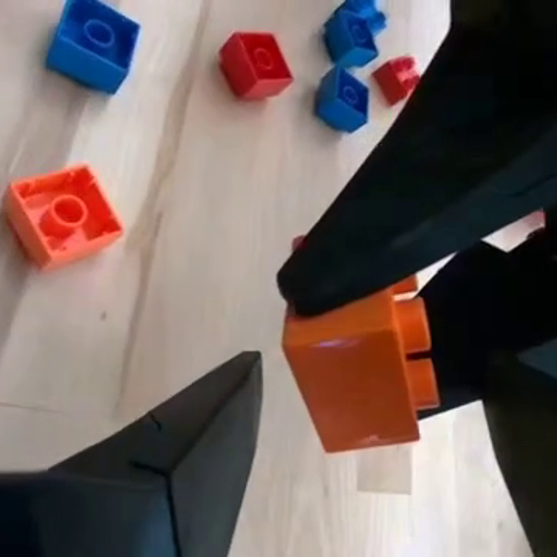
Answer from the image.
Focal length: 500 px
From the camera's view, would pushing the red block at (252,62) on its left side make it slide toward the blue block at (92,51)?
no
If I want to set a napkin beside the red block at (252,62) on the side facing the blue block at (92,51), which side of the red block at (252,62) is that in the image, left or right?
left
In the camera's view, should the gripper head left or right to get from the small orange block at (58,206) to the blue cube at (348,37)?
right
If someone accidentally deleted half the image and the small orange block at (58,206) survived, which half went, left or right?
right
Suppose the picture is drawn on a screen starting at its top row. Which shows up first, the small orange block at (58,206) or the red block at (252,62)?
the red block
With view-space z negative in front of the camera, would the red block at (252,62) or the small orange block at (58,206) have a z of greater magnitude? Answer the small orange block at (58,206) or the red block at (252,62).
the red block
